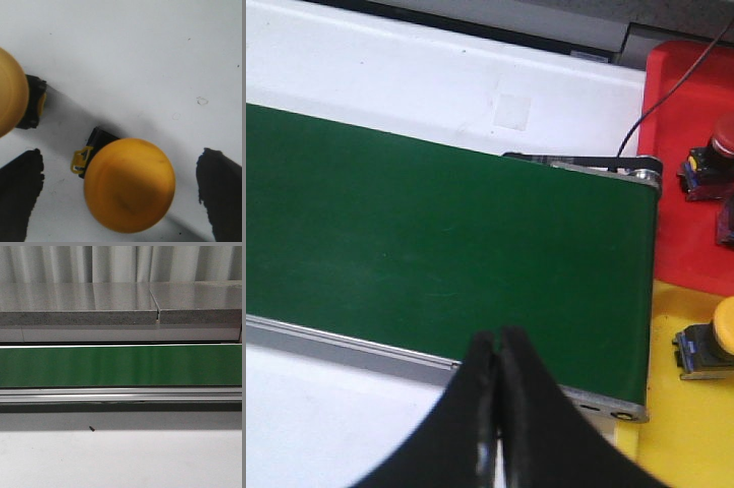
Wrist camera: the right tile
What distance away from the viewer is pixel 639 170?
354 mm

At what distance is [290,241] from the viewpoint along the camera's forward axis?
316mm

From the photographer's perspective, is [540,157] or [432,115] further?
[432,115]

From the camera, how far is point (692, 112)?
0.469m

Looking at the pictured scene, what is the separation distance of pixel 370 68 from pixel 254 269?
257mm

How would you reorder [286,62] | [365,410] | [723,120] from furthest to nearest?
[286,62]
[723,120]
[365,410]

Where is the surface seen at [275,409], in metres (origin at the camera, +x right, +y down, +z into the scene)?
(-0.141, 0.109, 0.336)

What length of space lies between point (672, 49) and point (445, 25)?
0.226 meters

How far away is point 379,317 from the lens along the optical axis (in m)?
0.296

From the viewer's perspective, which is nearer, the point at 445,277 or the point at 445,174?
the point at 445,277

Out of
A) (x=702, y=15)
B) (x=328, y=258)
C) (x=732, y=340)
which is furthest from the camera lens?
(x=702, y=15)

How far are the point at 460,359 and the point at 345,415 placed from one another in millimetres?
105

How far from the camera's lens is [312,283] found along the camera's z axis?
303 mm

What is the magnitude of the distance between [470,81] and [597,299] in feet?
0.888

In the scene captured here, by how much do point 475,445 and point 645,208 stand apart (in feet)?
0.965

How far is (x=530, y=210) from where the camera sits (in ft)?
1.098

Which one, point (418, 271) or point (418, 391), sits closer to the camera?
point (418, 271)

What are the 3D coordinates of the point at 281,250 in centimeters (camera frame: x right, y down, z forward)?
(-12.9, 0.4, 31.2)

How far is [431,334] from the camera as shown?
0.959 ft

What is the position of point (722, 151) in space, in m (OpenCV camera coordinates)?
(0.171, -0.068, 0.367)

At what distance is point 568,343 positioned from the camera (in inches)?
11.58

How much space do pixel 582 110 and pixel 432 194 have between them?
0.205 meters

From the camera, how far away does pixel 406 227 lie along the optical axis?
12.78 inches
